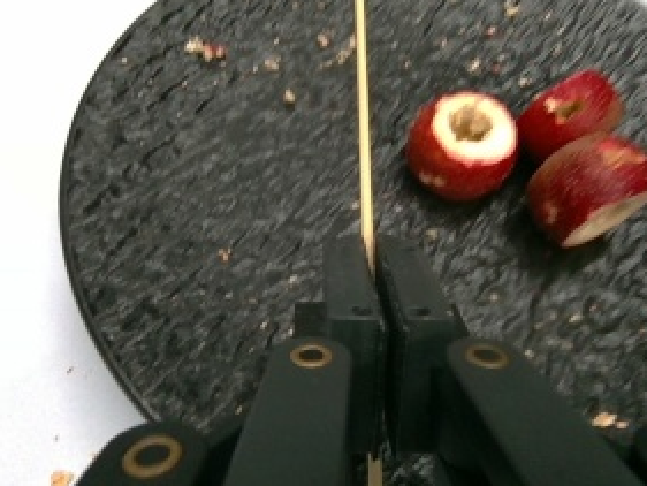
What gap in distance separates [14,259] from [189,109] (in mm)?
67

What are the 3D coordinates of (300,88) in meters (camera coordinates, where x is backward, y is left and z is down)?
(-0.166, 0.008, -0.051)

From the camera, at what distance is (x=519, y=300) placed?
137 mm

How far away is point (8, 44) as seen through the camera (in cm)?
18.1

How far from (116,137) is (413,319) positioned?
10.5 centimetres

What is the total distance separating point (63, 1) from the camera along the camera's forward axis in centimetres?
19.4

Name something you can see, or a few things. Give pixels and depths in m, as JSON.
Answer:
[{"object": "black plate", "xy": [176, 238], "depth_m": 0.131}]

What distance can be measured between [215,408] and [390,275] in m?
0.050

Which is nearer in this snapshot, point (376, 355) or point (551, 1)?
point (376, 355)

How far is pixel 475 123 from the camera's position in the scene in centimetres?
14.6

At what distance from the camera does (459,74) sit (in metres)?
0.176

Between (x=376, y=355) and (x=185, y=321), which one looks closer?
(x=376, y=355)

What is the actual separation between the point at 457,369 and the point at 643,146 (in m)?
0.136

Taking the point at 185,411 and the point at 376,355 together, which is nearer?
the point at 376,355

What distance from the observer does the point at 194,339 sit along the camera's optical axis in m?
0.117

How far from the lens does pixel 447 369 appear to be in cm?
6.8

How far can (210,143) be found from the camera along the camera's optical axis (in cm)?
14.9

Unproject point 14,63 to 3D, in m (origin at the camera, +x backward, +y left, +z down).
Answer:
(-0.178, 0.111, -0.064)
